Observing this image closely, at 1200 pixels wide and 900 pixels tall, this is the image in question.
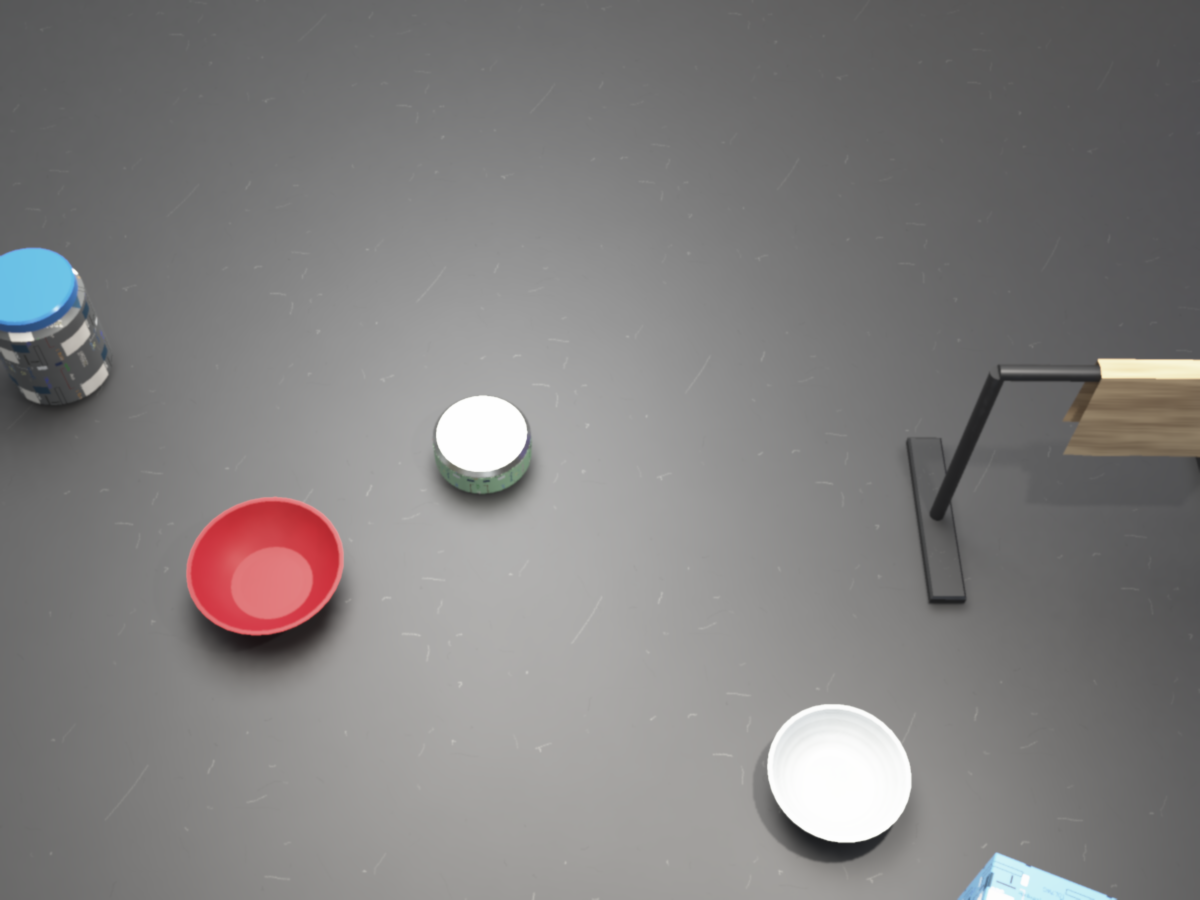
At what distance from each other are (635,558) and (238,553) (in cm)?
33.3

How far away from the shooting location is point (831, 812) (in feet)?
3.674

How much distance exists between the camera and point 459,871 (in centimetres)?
109.3

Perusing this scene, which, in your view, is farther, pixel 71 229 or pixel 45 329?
pixel 71 229

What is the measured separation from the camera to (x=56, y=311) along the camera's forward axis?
1.218 meters

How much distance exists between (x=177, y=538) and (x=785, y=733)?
533 mm

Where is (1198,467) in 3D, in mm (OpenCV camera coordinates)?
(532, 16, 1299)

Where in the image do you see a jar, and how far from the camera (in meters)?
[49,329], 1.226 meters

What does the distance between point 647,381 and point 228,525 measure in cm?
39.3

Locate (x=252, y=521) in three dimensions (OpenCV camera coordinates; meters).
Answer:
(-0.291, 0.060, 1.224)

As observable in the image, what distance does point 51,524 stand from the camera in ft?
4.077

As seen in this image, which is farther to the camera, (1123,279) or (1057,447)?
(1123,279)

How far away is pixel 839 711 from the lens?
1.140 m

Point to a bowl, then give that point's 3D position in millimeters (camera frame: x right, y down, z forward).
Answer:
(265, 566), at (-279, 97, 1222)

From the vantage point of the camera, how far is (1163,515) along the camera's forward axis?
4.180 ft

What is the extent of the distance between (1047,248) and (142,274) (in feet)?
2.874

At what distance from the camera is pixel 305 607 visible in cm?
119.7

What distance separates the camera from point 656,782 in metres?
1.133

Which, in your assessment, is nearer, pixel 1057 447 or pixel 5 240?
pixel 1057 447
